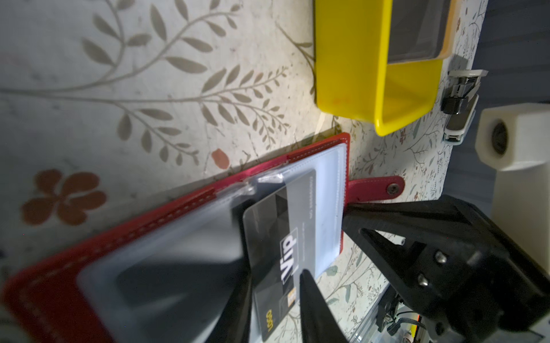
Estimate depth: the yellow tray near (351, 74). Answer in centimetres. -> 8.8 cm.
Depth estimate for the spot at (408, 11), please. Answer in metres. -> It's 0.085 m away.
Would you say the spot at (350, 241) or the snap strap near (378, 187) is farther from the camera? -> Farther: the spot at (350, 241)
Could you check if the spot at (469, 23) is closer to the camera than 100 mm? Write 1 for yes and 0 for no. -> 0
